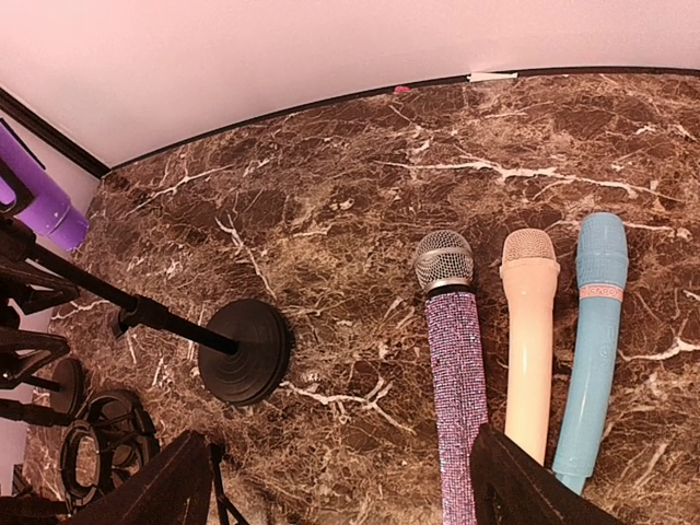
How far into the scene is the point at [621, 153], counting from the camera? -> The camera is 29.2 cm from the point at [621, 153].
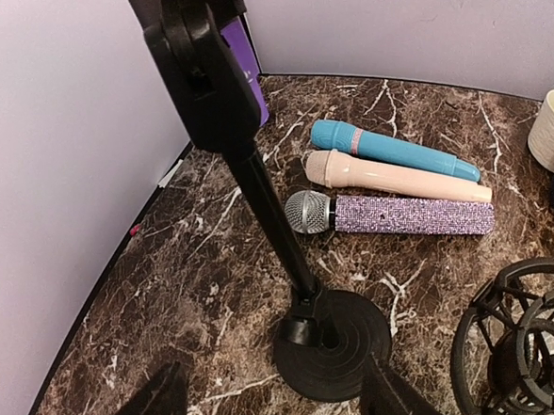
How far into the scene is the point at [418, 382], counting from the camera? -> The camera is 25.2 cm from the point at [418, 382].
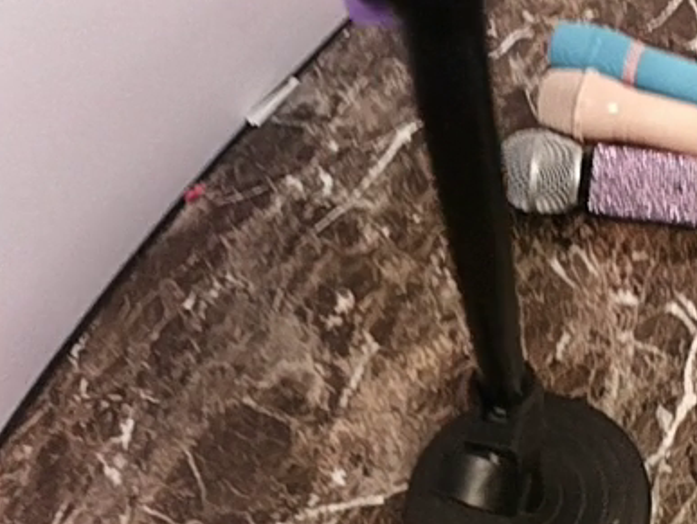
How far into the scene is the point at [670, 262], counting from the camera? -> The camera is 32.4 cm from the point at [670, 262].
